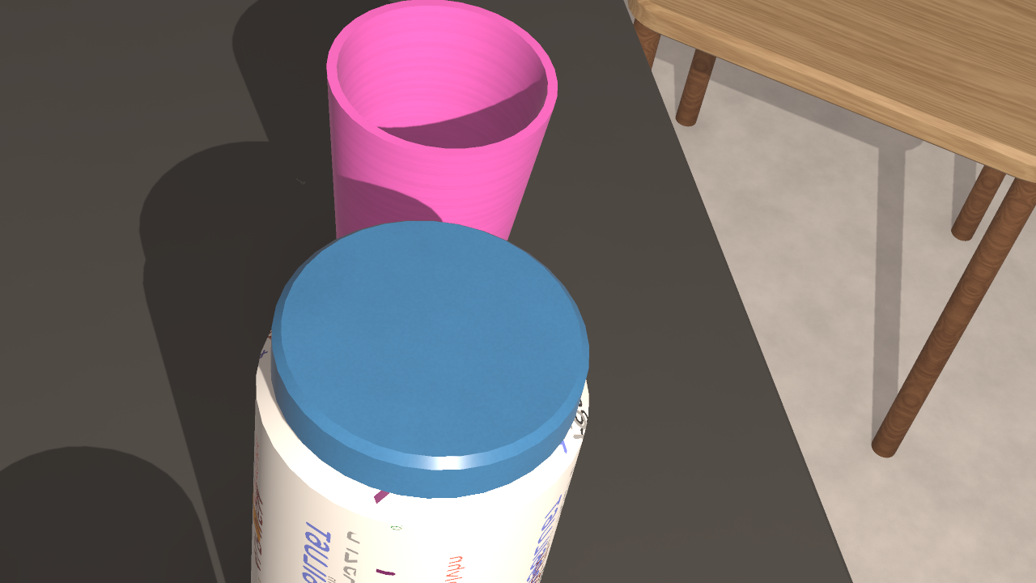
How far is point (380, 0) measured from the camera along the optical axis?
65.3 centimetres

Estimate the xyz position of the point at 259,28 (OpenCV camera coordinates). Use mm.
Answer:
(-105, -106, 631)

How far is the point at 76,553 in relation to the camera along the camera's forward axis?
466mm

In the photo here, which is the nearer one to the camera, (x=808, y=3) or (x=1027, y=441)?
(x=808, y=3)

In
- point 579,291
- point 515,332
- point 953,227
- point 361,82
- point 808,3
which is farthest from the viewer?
point 953,227

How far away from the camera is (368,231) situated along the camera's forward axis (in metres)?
0.367

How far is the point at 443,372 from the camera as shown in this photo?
34.2 centimetres

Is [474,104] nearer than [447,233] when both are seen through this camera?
No

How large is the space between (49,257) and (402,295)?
0.749 ft

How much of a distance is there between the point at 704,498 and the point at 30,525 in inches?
8.36

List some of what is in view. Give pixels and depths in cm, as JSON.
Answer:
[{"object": "cup", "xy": [435, 102], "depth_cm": 50.8}]

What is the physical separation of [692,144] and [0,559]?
5.302ft

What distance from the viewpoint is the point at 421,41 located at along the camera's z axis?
491 mm

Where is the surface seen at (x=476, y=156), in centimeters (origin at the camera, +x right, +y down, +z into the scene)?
(-1.2, -3.8, 44.3)

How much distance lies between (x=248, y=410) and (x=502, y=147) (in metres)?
0.132

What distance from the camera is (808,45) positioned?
1435 mm

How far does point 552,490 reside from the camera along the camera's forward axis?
1.162ft

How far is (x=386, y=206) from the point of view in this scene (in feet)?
1.521
